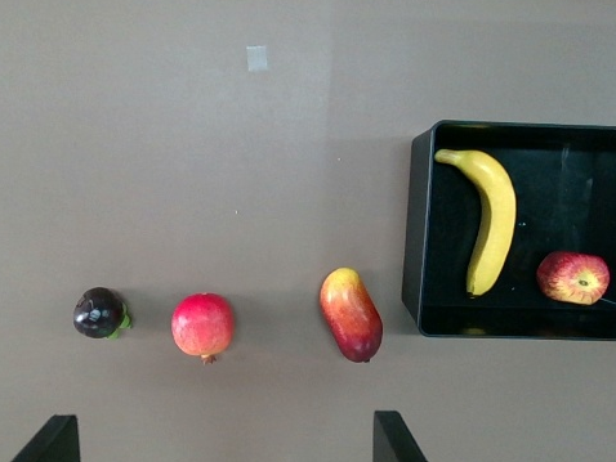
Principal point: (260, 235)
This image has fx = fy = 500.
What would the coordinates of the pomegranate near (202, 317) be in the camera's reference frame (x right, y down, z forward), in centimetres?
-6.9, 9.7, 59.8
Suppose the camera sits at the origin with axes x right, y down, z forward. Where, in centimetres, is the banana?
26.7, -8.1, 60.2
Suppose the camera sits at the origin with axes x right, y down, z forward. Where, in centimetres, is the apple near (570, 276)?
36.8, 4.8, 58.9
